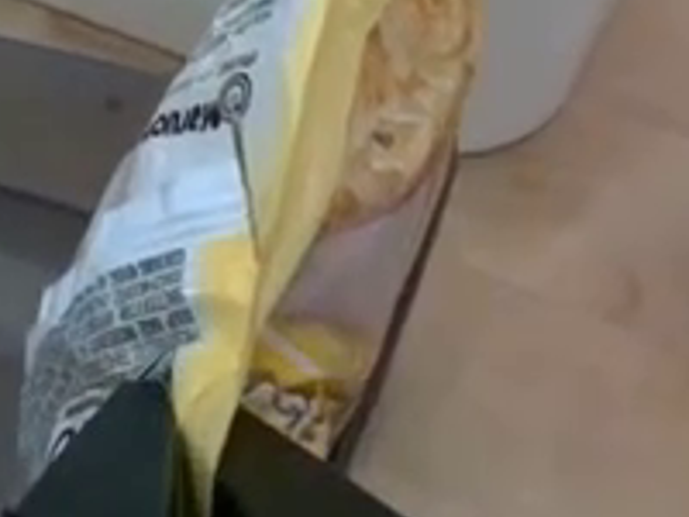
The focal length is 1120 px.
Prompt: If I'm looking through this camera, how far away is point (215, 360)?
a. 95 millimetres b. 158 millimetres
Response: a

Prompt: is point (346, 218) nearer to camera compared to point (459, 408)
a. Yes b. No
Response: a

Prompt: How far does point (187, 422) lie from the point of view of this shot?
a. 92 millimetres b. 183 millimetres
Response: a

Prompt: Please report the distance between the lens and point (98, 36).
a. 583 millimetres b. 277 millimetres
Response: b

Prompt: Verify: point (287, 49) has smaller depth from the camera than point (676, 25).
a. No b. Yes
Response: b

